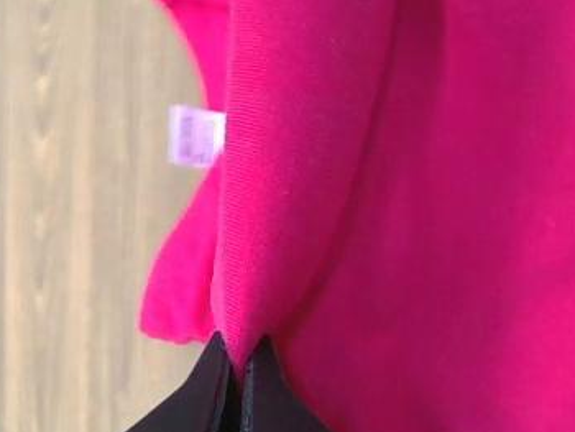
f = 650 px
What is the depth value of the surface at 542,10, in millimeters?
191 mm.

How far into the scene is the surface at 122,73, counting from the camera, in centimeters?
33.9 cm.

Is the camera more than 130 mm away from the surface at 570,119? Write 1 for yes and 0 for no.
1

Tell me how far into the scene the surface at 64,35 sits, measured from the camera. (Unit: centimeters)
36.4 cm.

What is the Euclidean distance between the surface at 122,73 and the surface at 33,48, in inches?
3.0 in.

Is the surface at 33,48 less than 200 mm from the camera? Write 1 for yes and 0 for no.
0

